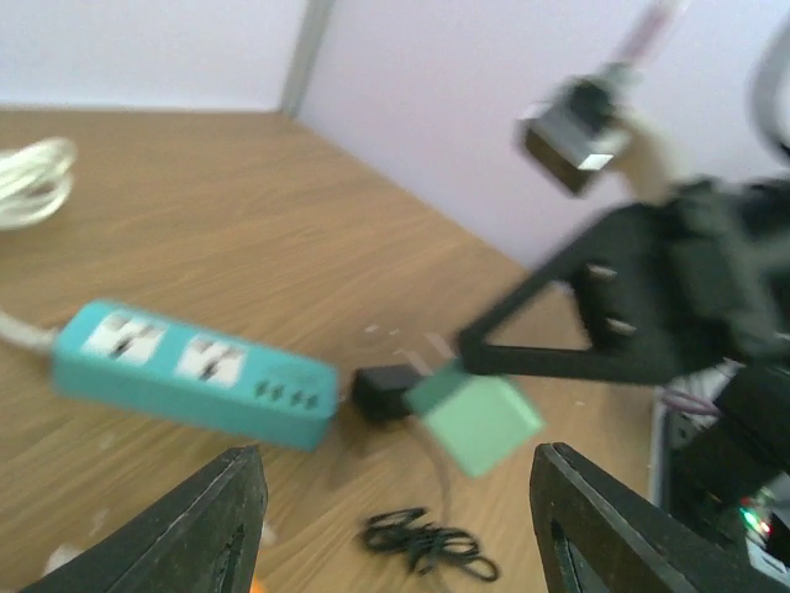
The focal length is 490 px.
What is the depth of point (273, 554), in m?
0.246
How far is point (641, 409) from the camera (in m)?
0.521
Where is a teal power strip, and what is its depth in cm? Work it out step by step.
Location: (119, 355)
Edge pixels: (55, 341), (336, 407)
Apparent size = √((336 - 55)² + (407 - 341)²) = 289 px
True size ≈ 15.9 cm
Depth = focal length · true size / apparent size = 490 · 15.9 / 289 = 27.0 cm
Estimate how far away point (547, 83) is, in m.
0.656
